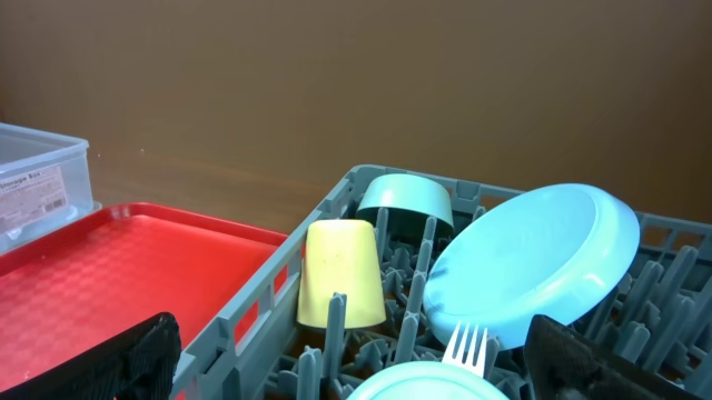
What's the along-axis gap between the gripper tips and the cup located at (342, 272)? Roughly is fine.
About 6 inches.
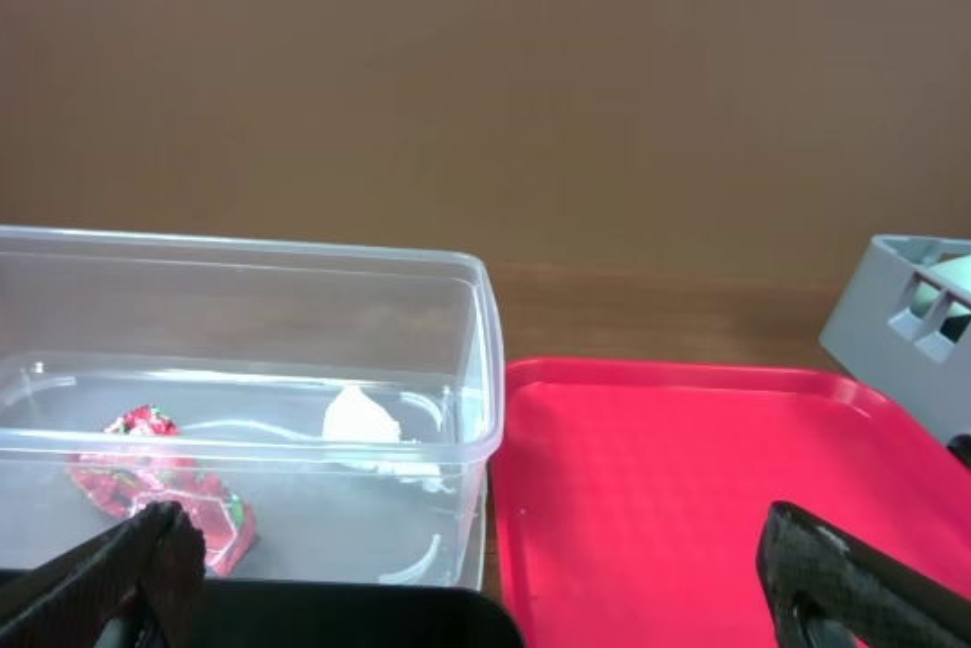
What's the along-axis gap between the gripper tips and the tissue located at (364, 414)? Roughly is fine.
About 8 inches.
